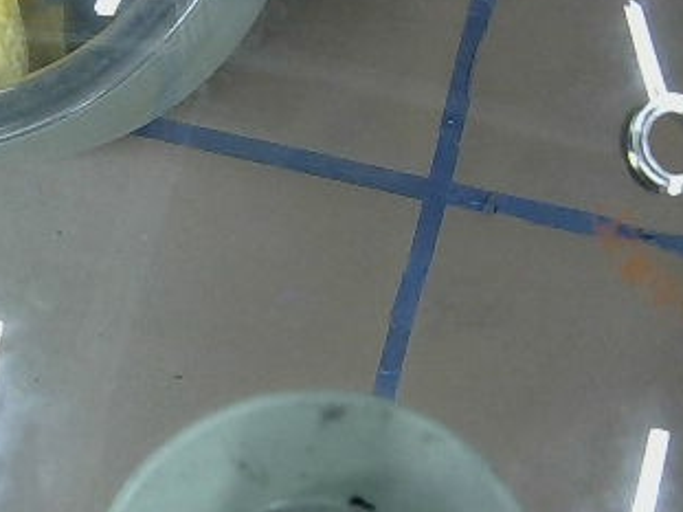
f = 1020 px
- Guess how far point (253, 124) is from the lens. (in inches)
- 17.6 inches
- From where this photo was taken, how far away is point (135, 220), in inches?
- 17.8 inches
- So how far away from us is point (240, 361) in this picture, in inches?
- 18.2 inches
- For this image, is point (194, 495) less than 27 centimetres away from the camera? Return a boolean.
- True
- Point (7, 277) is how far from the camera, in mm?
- 456 millimetres
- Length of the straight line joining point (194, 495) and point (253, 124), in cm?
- 31.5 centimetres
